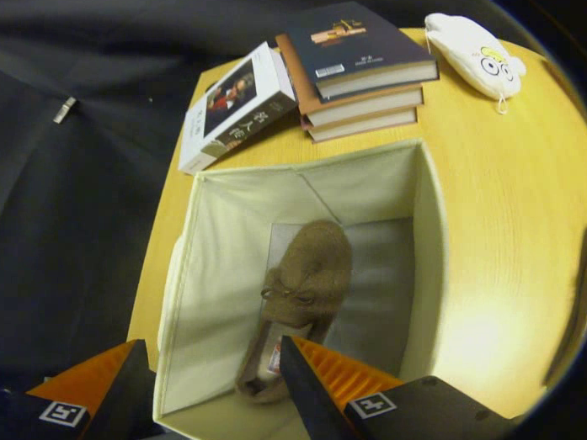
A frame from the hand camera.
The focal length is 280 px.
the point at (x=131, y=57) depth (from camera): 568 millimetres
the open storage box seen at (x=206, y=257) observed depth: 249 millimetres
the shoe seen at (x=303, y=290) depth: 259 millimetres
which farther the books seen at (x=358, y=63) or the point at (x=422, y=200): the books seen at (x=358, y=63)
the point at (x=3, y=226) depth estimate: 453 millimetres
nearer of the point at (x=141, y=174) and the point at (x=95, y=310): the point at (x=95, y=310)
